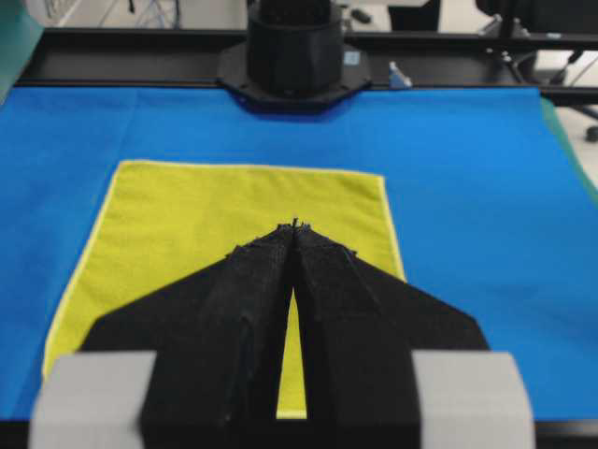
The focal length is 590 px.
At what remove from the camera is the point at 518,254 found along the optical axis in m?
0.523

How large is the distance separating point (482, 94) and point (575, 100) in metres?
0.131

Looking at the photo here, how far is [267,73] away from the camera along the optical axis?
67.7 centimetres

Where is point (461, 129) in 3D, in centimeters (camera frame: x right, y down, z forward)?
(18.9, -10.0, 65.1)

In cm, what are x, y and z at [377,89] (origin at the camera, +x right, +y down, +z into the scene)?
(10.6, -15.7, 71.2)

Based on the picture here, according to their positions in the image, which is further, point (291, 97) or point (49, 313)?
point (291, 97)

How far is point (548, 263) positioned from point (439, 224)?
0.099 metres

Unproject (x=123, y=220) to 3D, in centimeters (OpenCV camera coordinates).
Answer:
(-15.2, 0.0, 55.1)

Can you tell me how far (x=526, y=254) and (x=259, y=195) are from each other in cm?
25.0

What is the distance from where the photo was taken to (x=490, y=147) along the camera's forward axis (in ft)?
2.066

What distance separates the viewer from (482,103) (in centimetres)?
68.3

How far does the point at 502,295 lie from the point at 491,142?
8.25 inches

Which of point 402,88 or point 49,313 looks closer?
point 49,313

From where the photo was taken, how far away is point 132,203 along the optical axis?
568 mm

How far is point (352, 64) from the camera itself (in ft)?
2.413

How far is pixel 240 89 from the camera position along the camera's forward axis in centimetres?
69.1

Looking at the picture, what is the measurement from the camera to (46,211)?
569mm

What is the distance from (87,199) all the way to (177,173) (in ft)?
0.300

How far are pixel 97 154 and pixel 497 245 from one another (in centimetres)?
41.0

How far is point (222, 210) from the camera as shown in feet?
1.836
